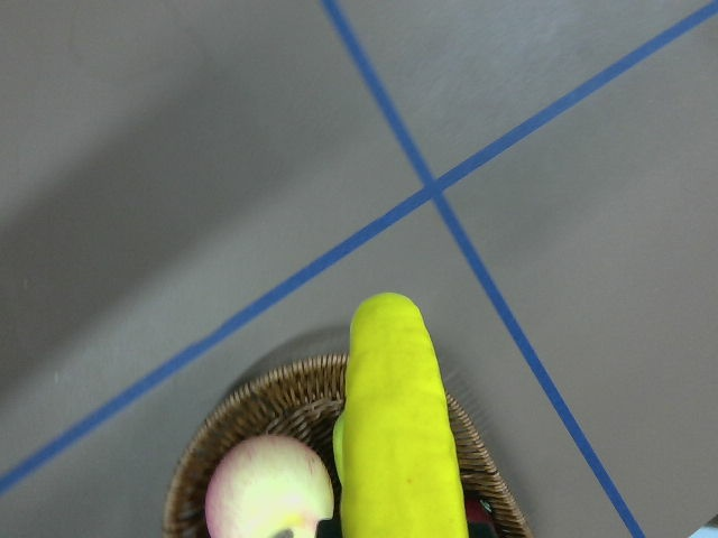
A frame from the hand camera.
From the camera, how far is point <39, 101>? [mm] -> I'd say 336 millimeters.
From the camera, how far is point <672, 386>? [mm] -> I'd say 452 millimeters.
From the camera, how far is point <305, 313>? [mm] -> I'd say 385 millimeters.
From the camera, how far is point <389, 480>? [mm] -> I'd say 138 millimeters.
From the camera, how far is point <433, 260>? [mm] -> I'd say 398 millimeters.
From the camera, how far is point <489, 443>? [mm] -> I'd say 425 millimeters.
